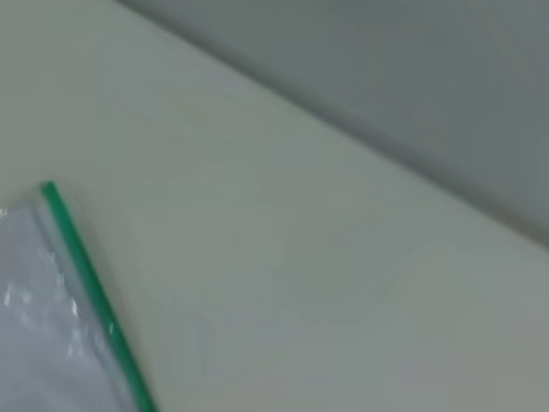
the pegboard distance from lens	Not in the image
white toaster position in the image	Not in view
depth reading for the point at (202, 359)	0.674 metres
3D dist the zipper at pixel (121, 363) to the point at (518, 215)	0.266 metres
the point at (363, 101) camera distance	0.712 metres
